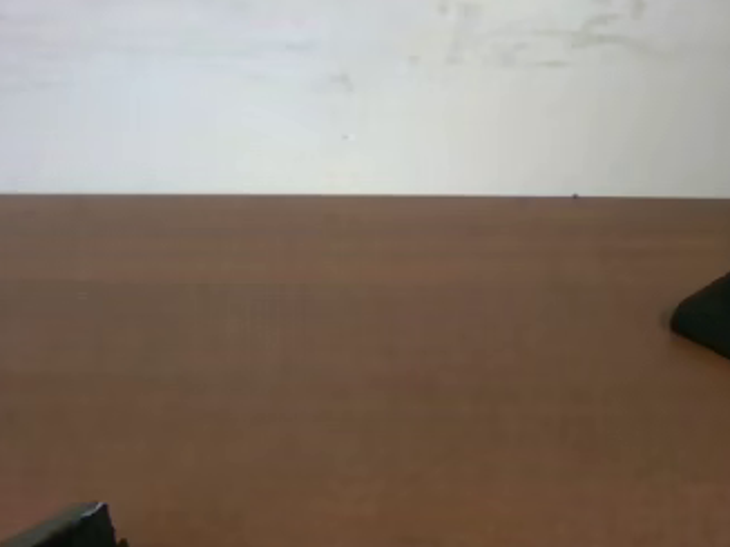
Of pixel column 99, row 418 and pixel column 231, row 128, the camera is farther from pixel column 231, row 128.
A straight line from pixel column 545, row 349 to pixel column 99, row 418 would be 246 millimeters long.
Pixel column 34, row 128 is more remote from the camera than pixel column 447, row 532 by 327 millimeters.
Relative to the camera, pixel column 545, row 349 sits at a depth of 419 millimeters.
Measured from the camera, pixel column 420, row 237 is 557 millimeters away.
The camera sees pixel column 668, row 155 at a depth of 589 millimeters.
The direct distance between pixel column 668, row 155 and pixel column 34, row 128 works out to 530 millimeters.
